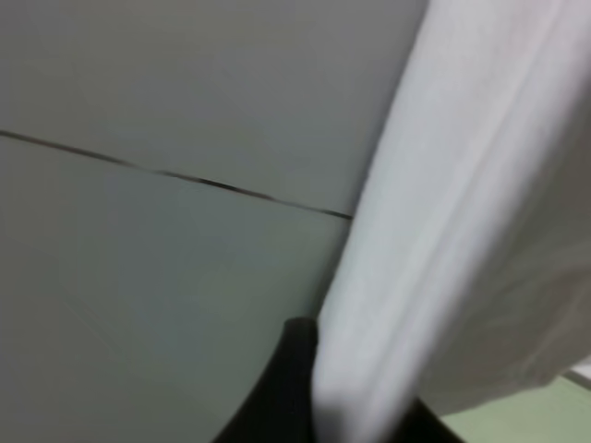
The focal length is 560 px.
- measured depth of point (100, 136): 514 millimeters
- estimated depth of point (196, 220): 601 millimeters
- camera depth of point (313, 149): 658 millimeters
- point (197, 288) camera depth: 632 millimeters
